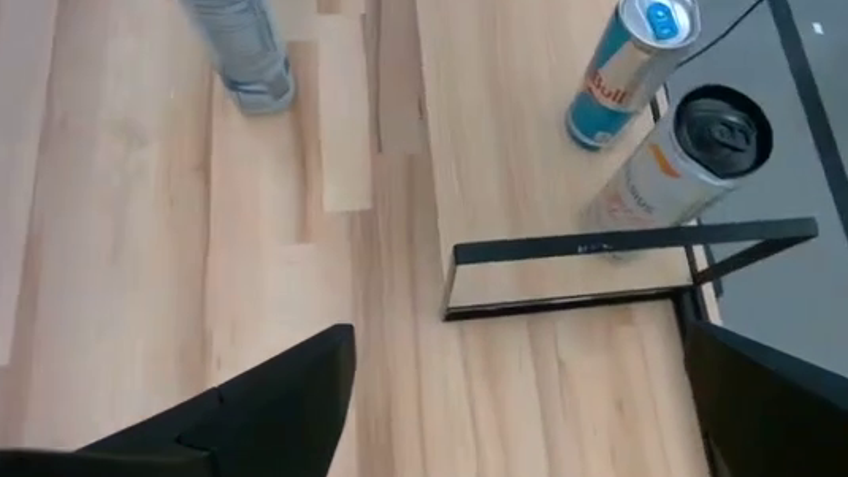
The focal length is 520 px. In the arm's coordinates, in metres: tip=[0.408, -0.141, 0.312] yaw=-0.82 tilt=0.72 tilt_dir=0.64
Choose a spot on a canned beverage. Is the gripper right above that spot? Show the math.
Canned beverage: at (652, 29)
Spot straight below the gripper: (451, 414)
Gap right in the picture ~ 0.107 m
Gap up in the picture ~ 0.214 m
Picture right, in the arm's axes = (cos(yaw), sin(yaw)) = (cos(-0.82), sin(-0.82)) = (0.682, -0.731)
Picture up, in the arm's axes = (-sin(yaw), cos(yaw)) = (0.731, 0.682)
Move = gap right * picture right + gap up * picture up = 0.107 * (0.682, -0.731) + 0.214 * (0.731, 0.682) = (0.229, 0.068) m
Goal = tip + move = (0.408, -0.141) + (0.229, 0.068) = (0.637, -0.073) m
Length of the move = sqrt(0.229**2 + 0.068**2) = 0.239 m
Lined up (within 0.02 m)? 0.239 >= 0.02, so no
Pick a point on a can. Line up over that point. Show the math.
Can: at (254, 61)
Spot straight below the gripper: (451, 414)
Gap right in the picture ~ -0.163 m
Gap up in the picture ~ 0.252 m
Picture right, in the arm's axes = (cos(yaw), sin(yaw)) = (cos(-0.82), sin(-0.82)) = (0.682, -0.731)
Picture up, in the arm's axes = (-sin(yaw), cos(yaw)) = (0.731, 0.682)
Move = gap right * picture right + gap up * picture up = -0.163 * (0.682, -0.731) + 0.252 * (0.731, 0.682) = (0.073, 0.291) m
Goal = tip + move = (0.408, -0.141) + (0.073, 0.291) = (0.481, 0.150) m
Length of the move = sqrt(0.073**2 + 0.291**2) = 0.300 m
Lined up before moving (within 0.02 m)? 0.300 >= 0.02, so no
